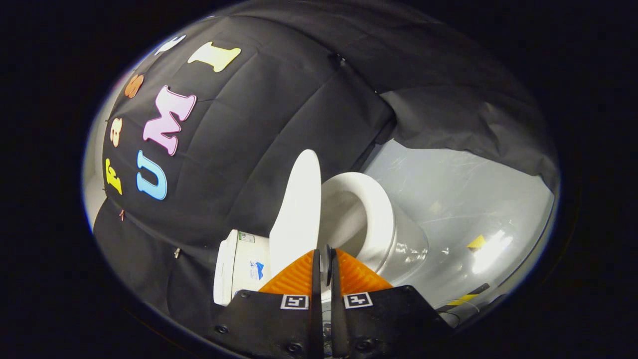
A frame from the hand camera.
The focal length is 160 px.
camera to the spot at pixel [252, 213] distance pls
96.6 centimeters
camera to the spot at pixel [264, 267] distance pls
47.8 centimeters
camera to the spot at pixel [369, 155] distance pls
114.2 centimeters
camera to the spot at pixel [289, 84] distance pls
61.8 centimeters
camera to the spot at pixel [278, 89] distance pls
61.3 centimeters
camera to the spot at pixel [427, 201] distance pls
68.5 centimeters
